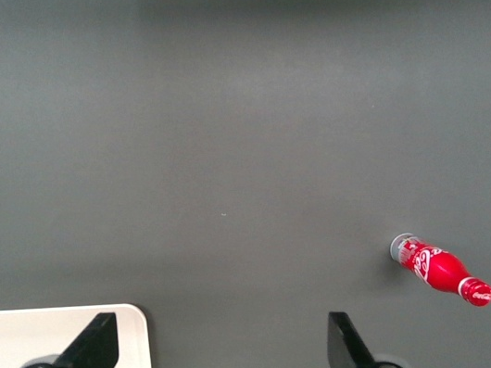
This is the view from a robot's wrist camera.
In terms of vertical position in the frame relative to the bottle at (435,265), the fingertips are further down.
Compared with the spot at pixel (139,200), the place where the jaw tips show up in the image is lower.
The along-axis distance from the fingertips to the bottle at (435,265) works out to 29.8 centimetres.
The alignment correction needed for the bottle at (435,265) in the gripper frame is 26.0 centimetres to the right and 7.5 centimetres down.
